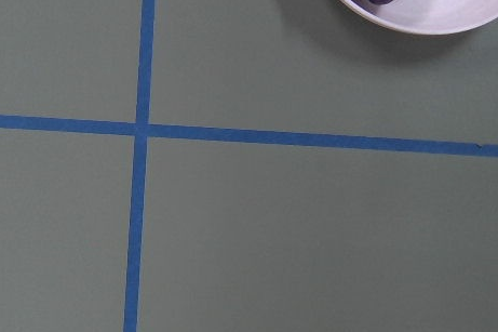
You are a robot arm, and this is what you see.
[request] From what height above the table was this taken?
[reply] 15.3 inches
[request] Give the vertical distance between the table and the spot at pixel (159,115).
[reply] 0.0 inches
